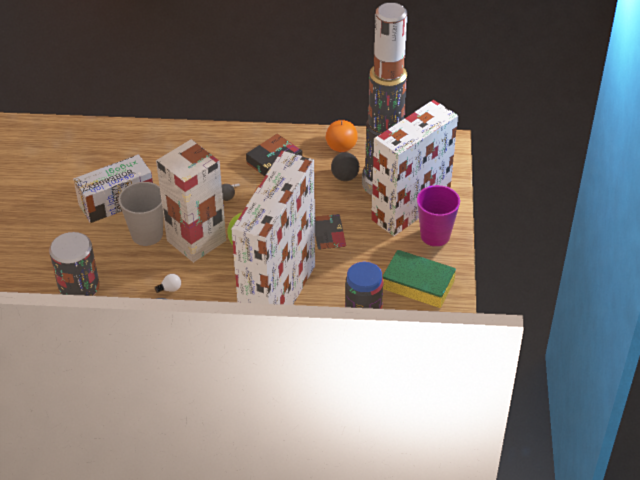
the depth at the card located at [329, 231]?
(A) 2.32 meters
(B) 4.19 meters
(C) 1.28 meters
(D) 0.71 meters
A
From this vantage point, how far off is the cup located at [143, 212]?
(A) 3.96 meters
(B) 7.08 meters
(C) 2.22 meters
(D) 12.64 meters
C
distance from camera to the box located at [411, 164]?
(A) 1.43 meters
(B) 2.21 meters
(C) 0.92 meters
B
So which is further, the surface at [499, 186] or the surface at [242, 186]?
(A) the surface at [242, 186]
(B) the surface at [499, 186]
B
The sponge located at [418, 278] or the surface at [532, 11], farther from camera?
(A) the sponge located at [418, 278]
(B) the surface at [532, 11]
B
Does the surface at [219, 206] or the surface at [475, 422] sit farther from the camera?
(A) the surface at [475, 422]
(B) the surface at [219, 206]
B
How far from the camera would you say the surface at [135, 202] is?
(A) 1.30 meters
(B) 0.42 meters
(C) 0.73 meters
(D) 2.29 meters
D
